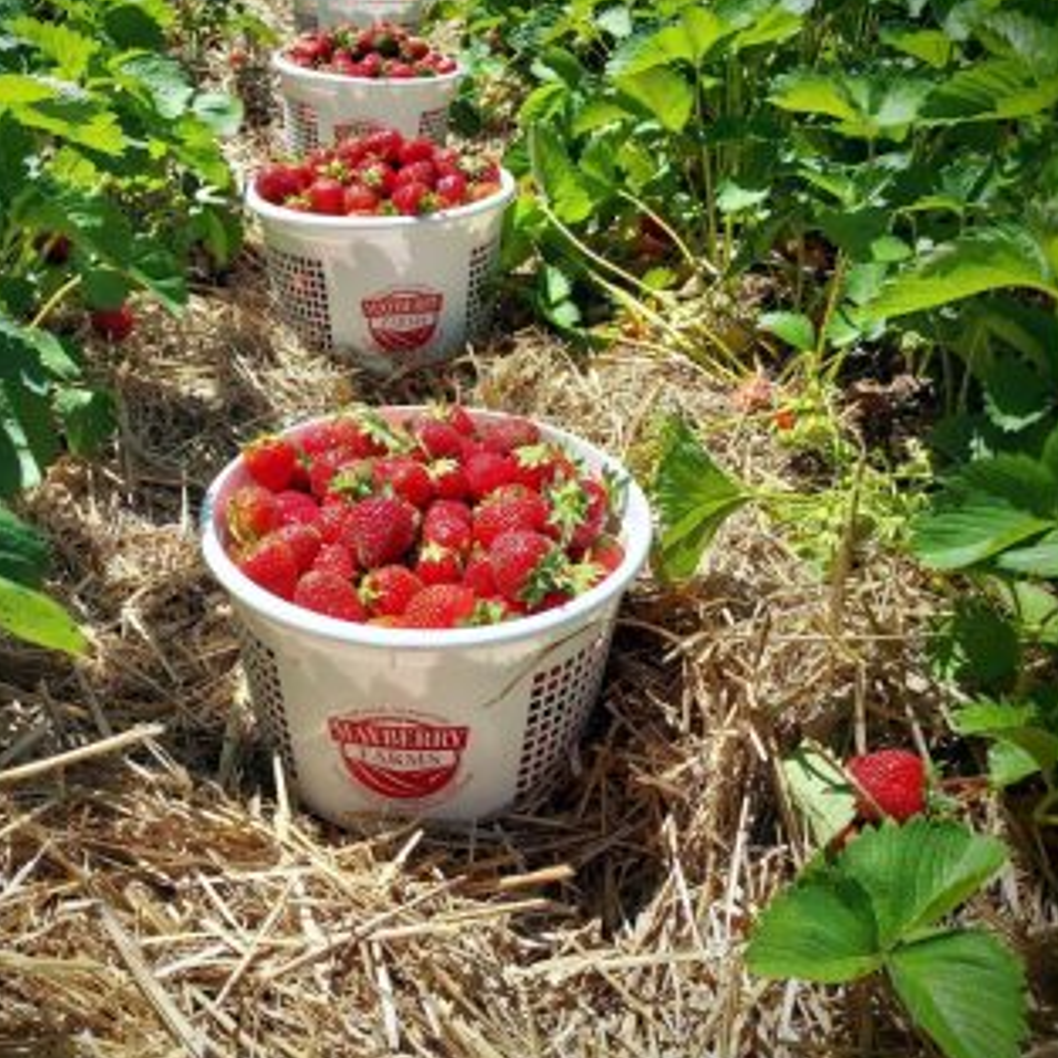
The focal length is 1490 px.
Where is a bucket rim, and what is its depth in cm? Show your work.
Position in the image: (444, 637)
Endpoints: (218, 579), (647, 552)
Apparent size = √((647 − 218)² + (579 − 552)²) = 430 px
Real size ≈ 21.9 cm
Depth = focal length × real size / apparent size = 1490 × 21.9 / 430 = 75.9 cm
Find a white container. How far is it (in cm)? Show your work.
Position in the image: (427, 687)
Endpoints: (258, 711), (603, 660)
Apparent size = √((603 − 258)² + (711 − 660)²) = 349 px
Real size ≈ 18.0 cm
Depth = focal length × real size / apparent size = 1490 × 18.0 / 349 = 76.8 cm
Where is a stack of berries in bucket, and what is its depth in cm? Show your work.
Position in the image: (420, 518)
Endpoints: (221, 512), (613, 525)
Apparent size = √((613 − 221)² + (525 − 512)²) = 392 px
Real size ≈ 21.5 cm
Depth = focal length × real size / apparent size = 1490 × 21.5 / 392 = 81.7 cm
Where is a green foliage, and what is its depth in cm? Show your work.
Position in the image: (907, 938)
Endpoints: (806, 870), (1025, 1019)
Apparent size = √((1025 − 806)² + (1019 − 870)²) = 265 px
Real size ≈ 11.1 cm
Depth = focal length × real size / apparent size = 1490 × 11.1 / 265 = 62.4 cm
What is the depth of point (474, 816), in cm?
81.3
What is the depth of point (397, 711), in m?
0.757
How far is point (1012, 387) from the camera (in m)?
0.778
